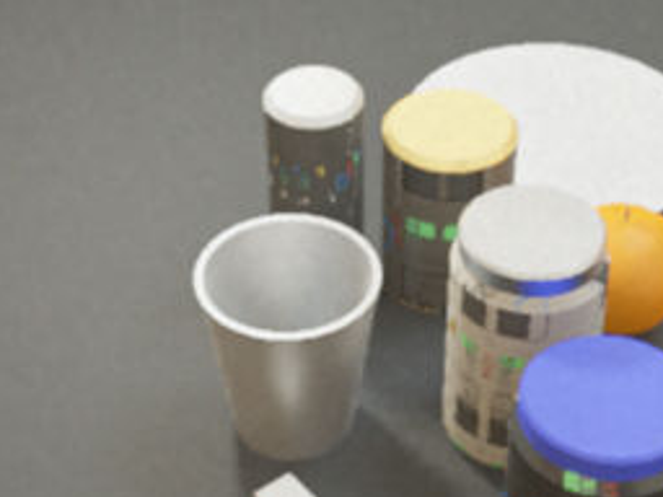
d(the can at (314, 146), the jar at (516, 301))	156 millimetres
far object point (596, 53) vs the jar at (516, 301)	point (596, 53)
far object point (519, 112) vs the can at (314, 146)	point (519, 112)
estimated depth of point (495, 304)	755 millimetres
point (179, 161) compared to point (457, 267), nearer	point (457, 267)
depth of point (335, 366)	788 millimetres
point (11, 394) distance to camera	876 millimetres
